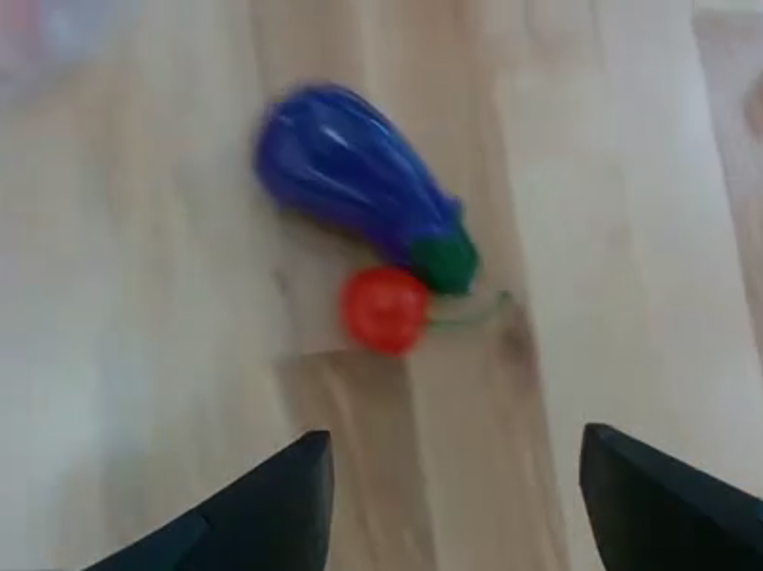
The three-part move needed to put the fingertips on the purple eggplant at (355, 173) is 2 cm to the left, 4 cm up and 7 cm forward.
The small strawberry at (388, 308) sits 17 cm from the camera.
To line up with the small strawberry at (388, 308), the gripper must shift left.
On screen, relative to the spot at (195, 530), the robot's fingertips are higher.
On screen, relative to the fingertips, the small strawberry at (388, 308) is higher.
